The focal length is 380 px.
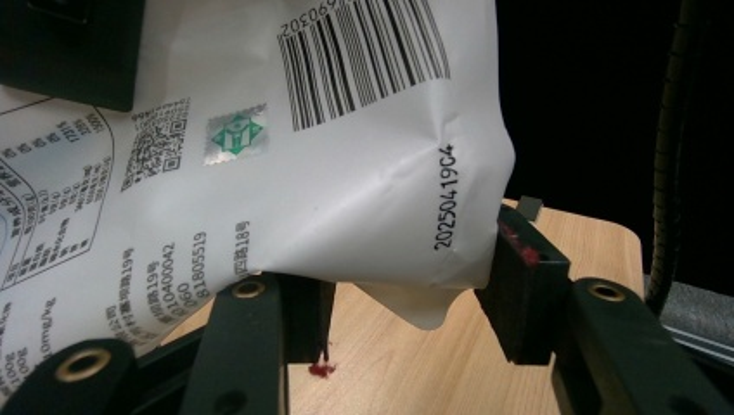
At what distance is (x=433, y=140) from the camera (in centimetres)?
6.1

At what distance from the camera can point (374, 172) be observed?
0.063 metres

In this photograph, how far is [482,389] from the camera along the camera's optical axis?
0.664 ft

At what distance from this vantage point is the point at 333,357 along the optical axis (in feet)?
0.730

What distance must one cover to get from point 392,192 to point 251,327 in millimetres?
30

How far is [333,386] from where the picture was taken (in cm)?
20.6

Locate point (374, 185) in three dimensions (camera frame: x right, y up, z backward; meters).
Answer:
(0.001, 0.004, -0.062)

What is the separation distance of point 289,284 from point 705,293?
1.452 m

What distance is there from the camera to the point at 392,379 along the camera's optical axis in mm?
209

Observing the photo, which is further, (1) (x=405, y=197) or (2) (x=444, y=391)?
(2) (x=444, y=391)

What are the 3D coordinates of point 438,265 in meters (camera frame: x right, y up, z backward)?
(0.013, -0.011, -0.070)

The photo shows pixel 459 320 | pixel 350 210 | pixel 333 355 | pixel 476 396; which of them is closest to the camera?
pixel 350 210

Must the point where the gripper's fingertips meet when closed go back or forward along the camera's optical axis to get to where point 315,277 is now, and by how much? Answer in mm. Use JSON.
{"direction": "back", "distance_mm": 46}

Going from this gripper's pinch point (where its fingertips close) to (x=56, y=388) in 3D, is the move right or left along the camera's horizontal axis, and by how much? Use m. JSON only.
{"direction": "left", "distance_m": 0.048}

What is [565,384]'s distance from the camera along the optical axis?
66 millimetres

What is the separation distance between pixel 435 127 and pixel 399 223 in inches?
0.67

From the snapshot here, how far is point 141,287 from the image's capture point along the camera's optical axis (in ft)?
0.239

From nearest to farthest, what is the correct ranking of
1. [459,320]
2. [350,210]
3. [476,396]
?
1. [350,210]
2. [476,396]
3. [459,320]

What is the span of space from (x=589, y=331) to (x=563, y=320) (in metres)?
0.012

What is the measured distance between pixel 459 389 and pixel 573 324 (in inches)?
6.33

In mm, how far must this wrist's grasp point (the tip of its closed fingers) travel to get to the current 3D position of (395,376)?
131

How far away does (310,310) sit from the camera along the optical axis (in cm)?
7.2

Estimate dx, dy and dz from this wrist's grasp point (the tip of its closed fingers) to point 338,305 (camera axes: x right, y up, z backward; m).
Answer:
(-0.030, -0.060, -0.146)

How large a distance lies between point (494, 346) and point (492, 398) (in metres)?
0.035

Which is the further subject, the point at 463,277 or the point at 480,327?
the point at 480,327

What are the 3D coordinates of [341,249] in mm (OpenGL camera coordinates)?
(-4, -7, -64)

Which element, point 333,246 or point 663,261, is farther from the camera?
point 663,261
